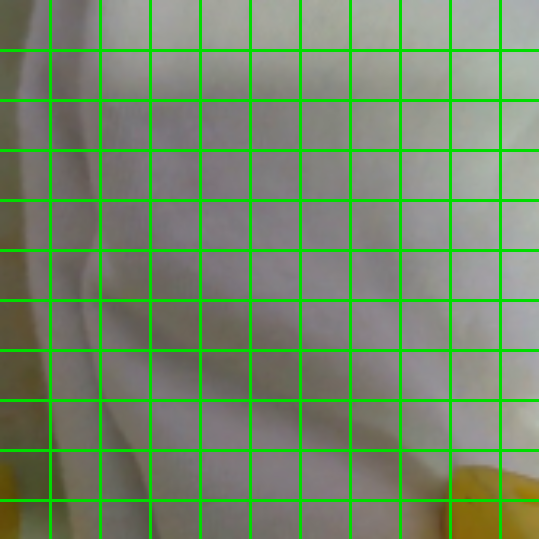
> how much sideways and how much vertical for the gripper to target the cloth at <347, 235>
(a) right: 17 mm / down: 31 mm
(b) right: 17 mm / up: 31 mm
b
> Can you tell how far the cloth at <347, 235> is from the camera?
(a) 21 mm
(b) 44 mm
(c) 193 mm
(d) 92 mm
d
